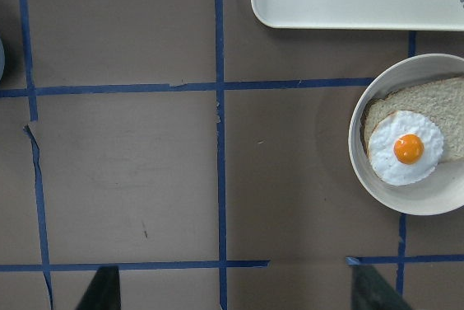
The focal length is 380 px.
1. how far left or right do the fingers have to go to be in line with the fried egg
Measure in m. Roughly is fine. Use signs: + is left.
-0.23
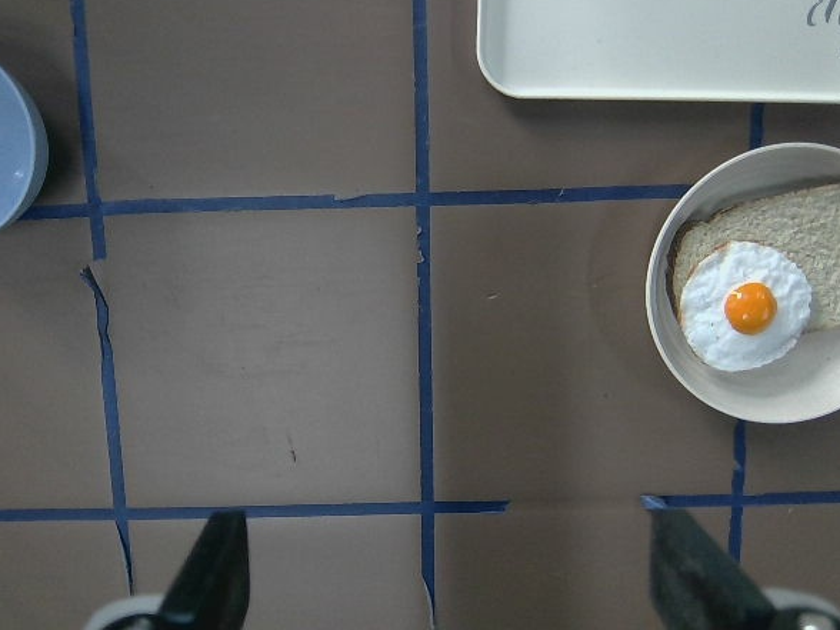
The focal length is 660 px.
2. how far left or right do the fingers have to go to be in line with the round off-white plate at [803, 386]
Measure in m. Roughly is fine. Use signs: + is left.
-0.29
